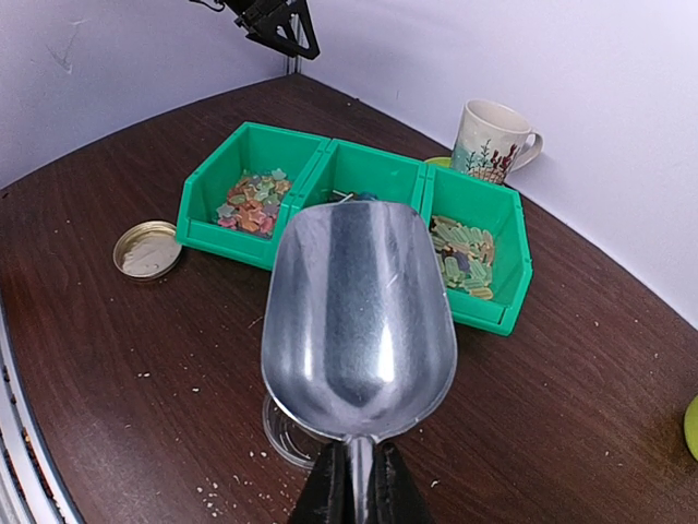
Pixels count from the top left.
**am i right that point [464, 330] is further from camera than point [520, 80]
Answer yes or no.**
no

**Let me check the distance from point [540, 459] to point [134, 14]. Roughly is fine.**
about 85cm

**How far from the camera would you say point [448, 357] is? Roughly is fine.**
about 10cm

